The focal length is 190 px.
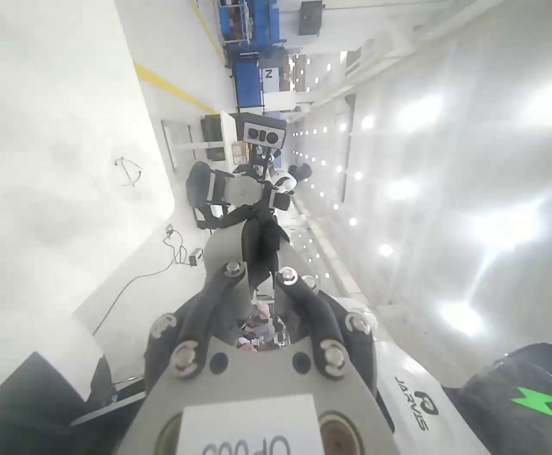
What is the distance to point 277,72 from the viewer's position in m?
6.147

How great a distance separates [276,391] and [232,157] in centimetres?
222.1

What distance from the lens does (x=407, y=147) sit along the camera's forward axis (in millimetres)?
4738

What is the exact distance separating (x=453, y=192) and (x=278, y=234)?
5433 millimetres

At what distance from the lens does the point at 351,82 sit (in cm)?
571.2

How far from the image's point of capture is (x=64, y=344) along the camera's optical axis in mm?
571

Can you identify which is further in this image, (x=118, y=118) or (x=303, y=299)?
(x=118, y=118)

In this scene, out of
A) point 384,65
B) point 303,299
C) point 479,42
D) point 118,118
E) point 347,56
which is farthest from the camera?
point 347,56

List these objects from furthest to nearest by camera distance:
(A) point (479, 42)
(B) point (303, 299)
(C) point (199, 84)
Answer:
(A) point (479, 42)
(C) point (199, 84)
(B) point (303, 299)

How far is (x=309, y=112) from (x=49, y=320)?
27.137ft

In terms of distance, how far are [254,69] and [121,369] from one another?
7240mm

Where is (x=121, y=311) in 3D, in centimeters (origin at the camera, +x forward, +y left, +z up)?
(125.0, 93.5, -55.7)

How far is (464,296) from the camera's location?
382.0 centimetres

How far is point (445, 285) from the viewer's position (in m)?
4.121

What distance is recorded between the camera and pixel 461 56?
3.746 m

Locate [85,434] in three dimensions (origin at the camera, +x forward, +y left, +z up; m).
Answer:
(0.527, 0.493, -0.574)

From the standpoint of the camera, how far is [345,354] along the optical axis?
0.061 m

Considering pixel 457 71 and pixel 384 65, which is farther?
pixel 384 65

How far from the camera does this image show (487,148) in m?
3.435

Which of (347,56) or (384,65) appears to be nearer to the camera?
(384,65)

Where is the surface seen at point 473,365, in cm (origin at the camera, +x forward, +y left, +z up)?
(372.6, -402.8, -270.6)

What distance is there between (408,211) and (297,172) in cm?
386.7

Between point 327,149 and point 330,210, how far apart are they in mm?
2319
